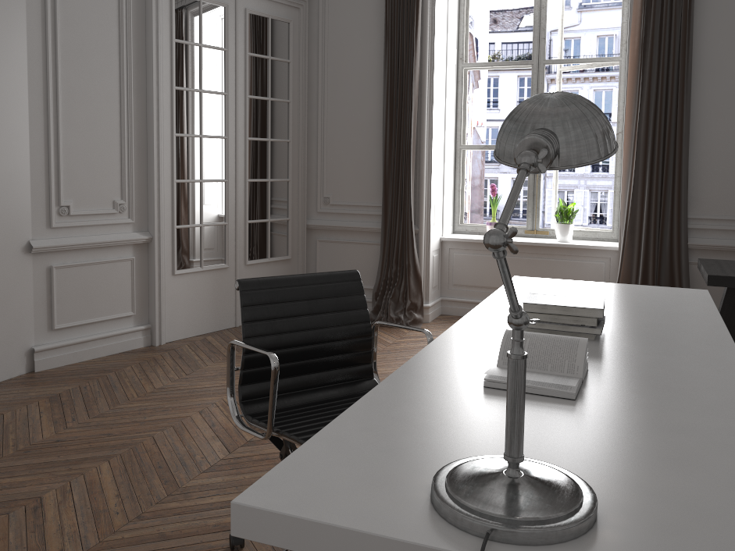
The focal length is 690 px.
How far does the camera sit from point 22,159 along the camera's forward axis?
162 inches

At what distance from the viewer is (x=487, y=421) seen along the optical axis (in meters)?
1.54

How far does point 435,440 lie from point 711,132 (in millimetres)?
4356

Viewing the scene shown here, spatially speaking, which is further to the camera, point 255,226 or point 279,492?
point 255,226

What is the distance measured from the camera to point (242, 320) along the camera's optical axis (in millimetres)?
2256

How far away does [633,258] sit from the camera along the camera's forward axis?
5.07 m

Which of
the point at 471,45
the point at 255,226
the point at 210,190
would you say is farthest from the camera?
the point at 471,45

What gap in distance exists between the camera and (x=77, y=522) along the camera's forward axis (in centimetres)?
259

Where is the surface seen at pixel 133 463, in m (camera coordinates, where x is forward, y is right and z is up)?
(3.06, -1.01, -0.81)

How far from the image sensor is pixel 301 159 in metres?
5.93

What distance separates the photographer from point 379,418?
1.54 metres

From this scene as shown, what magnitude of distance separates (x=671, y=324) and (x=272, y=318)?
1423mm

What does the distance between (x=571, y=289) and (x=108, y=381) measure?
273cm

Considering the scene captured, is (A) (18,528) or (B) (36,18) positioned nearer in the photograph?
(A) (18,528)

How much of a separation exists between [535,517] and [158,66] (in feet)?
14.4

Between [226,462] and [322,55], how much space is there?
154 inches

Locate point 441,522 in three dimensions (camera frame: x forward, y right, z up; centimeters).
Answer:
(111, 12, -38)

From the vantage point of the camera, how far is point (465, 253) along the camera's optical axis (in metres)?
6.02

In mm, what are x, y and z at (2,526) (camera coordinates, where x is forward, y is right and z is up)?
(2537, -1299, -890)

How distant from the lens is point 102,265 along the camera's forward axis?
4626 mm

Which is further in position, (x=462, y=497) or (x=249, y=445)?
(x=249, y=445)

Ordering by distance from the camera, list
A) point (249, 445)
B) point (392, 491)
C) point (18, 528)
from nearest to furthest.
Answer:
1. point (392, 491)
2. point (18, 528)
3. point (249, 445)

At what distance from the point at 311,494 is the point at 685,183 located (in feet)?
14.9
